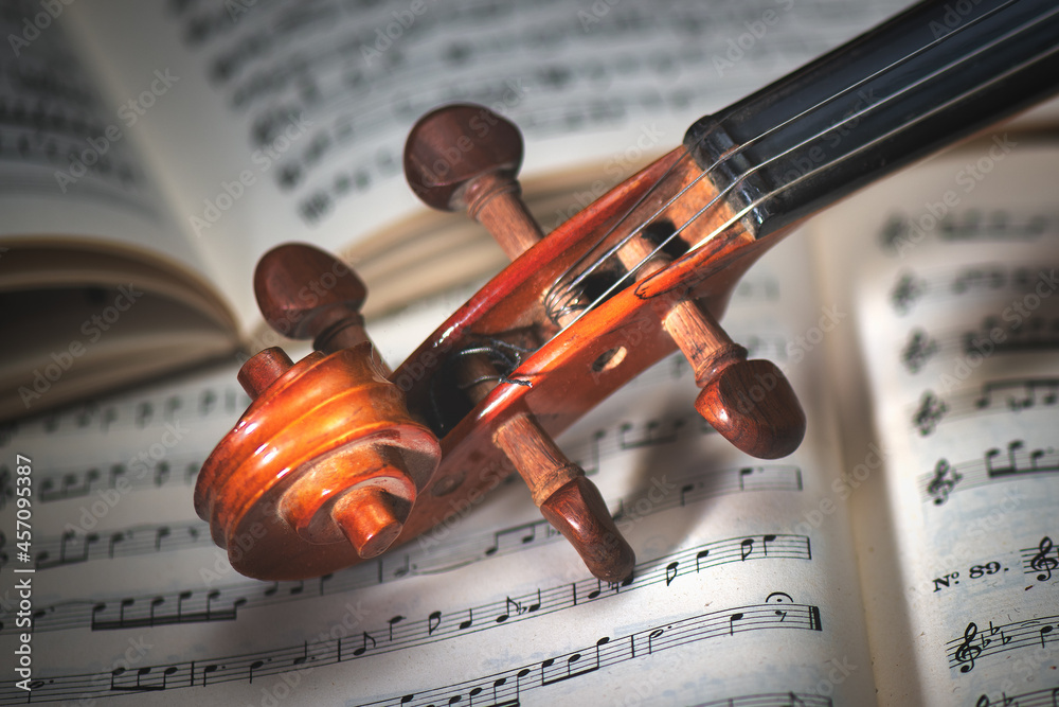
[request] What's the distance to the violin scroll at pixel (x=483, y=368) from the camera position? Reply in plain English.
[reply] Roughly 263 mm from the viewpoint.
